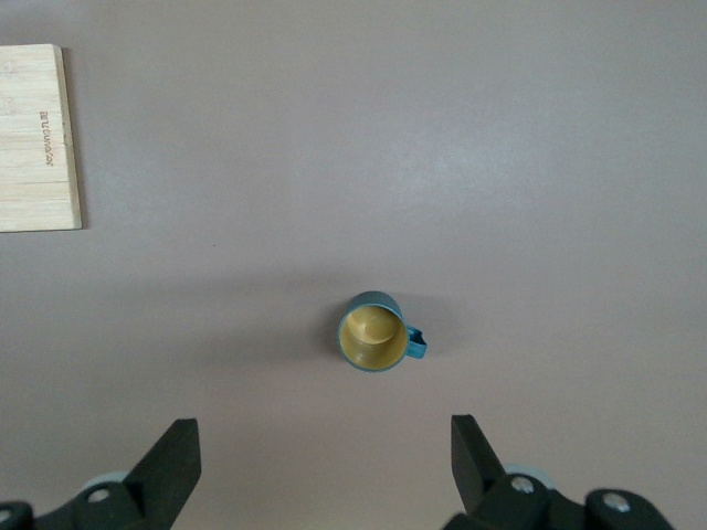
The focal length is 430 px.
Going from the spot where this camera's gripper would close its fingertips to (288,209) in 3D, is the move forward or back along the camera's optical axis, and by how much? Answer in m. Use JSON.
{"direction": "forward", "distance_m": 0.415}

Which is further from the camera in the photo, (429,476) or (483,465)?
(429,476)

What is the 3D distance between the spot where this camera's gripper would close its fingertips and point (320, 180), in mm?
446

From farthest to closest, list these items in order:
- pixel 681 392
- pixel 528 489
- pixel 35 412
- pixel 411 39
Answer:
1. pixel 35 412
2. pixel 681 392
3. pixel 411 39
4. pixel 528 489

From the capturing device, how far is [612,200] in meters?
0.557

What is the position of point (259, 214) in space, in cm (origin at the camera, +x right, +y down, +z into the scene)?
(-13.2, -7.1, 58.2)

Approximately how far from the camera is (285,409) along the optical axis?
614mm

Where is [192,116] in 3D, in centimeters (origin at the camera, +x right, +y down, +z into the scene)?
(-21.9, -20.2, 57.0)

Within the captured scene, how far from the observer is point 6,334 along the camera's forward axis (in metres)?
0.619

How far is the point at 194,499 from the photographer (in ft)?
2.089

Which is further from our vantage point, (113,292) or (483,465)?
(113,292)

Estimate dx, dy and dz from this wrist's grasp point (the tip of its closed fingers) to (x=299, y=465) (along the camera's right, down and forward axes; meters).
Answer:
(-0.071, 0.231, 0.459)

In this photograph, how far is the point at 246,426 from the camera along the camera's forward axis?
0.620 m

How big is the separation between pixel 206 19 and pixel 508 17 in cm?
39.0

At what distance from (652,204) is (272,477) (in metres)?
0.650

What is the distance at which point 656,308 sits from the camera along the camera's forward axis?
571mm

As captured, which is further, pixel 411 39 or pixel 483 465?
pixel 411 39

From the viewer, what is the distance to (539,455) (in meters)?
0.604

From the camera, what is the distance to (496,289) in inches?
22.81

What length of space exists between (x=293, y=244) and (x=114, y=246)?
254mm

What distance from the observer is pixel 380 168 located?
1.859 ft

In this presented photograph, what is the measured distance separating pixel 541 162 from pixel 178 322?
1.780 ft

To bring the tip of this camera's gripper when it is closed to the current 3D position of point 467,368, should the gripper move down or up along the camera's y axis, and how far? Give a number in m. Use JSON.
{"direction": "down", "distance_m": 0.082}

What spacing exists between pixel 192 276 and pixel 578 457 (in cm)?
60.2

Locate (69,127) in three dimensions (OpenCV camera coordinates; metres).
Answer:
(-0.389, -0.189, 0.574)

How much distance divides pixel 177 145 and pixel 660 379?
0.734 m

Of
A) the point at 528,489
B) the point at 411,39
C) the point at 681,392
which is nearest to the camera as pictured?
the point at 528,489
